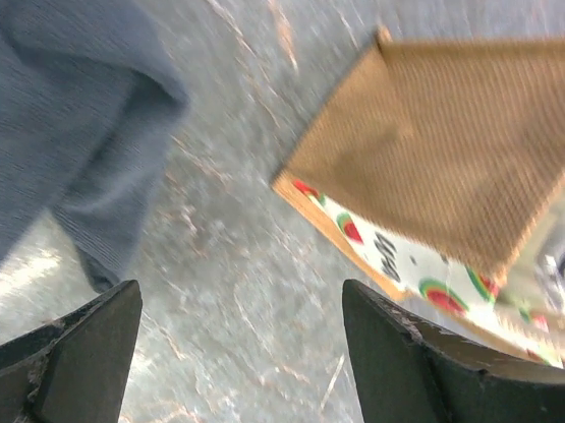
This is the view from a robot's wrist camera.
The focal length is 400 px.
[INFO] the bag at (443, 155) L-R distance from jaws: Right: 0.107 m.
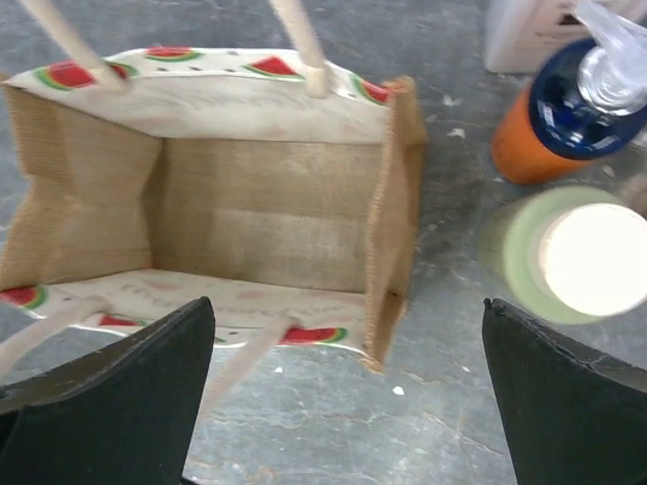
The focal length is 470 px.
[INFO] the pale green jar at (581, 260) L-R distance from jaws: Right: 0.098 m.
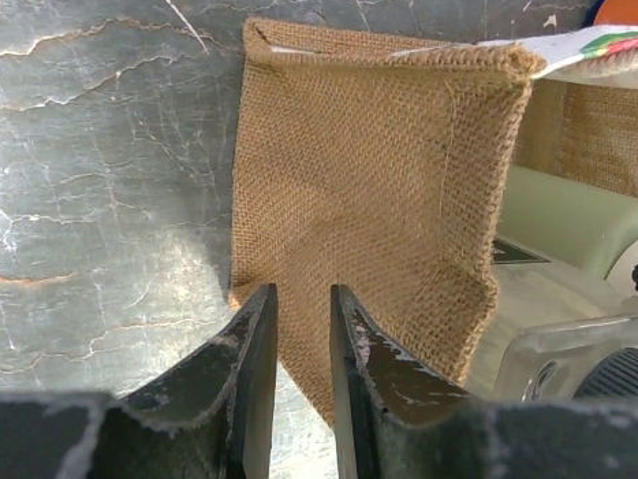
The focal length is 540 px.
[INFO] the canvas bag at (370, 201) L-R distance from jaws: Right: 0.022 m.
